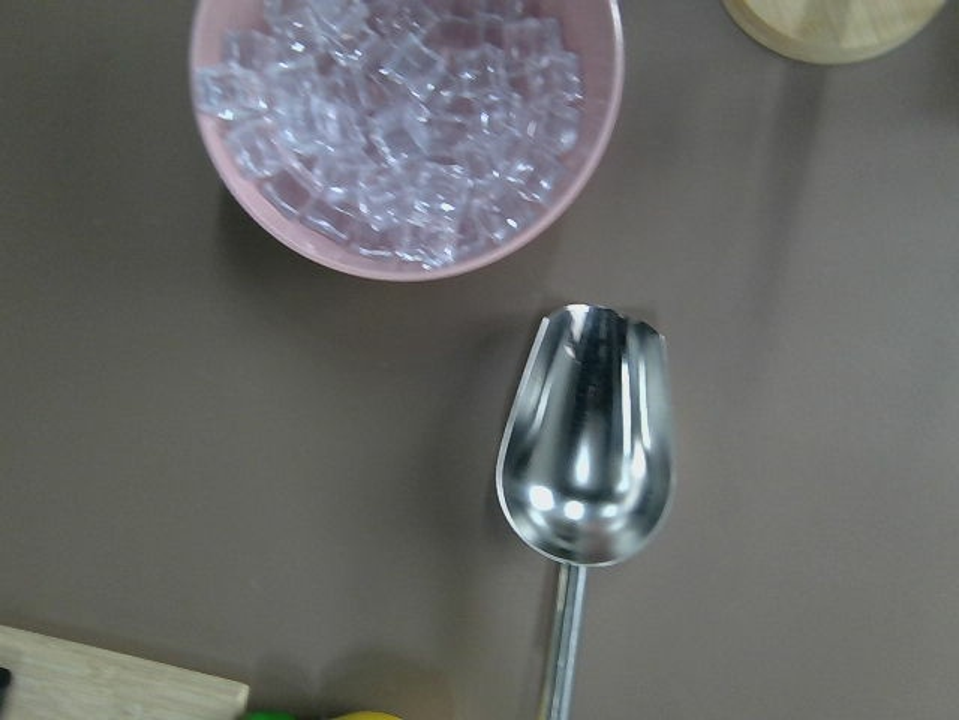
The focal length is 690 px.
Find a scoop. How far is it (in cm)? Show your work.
Pixel: (585, 465)
Edges: (504, 512), (664, 512)
Apparent span = 664 − 504 = 160 px
Actual span ≈ 8.9 cm
Depth = focal length × actual span ÷ apparent span = 690 × 8.9 ÷ 160 = 38.4 cm
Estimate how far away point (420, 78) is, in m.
0.373
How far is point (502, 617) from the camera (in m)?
0.425
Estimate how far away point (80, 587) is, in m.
0.428
